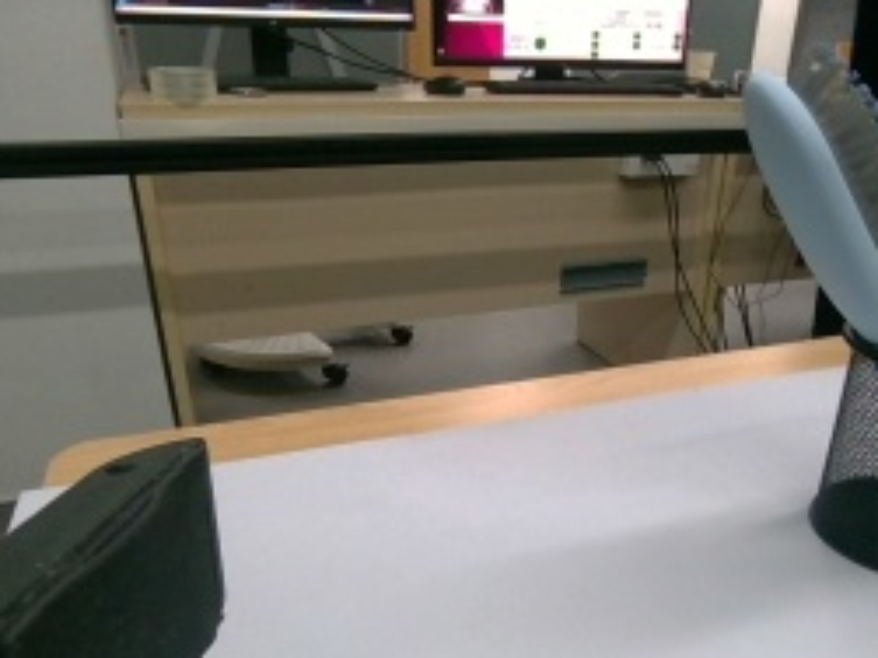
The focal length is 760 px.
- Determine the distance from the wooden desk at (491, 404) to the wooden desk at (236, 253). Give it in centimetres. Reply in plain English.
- The distance is about 99.6 cm.
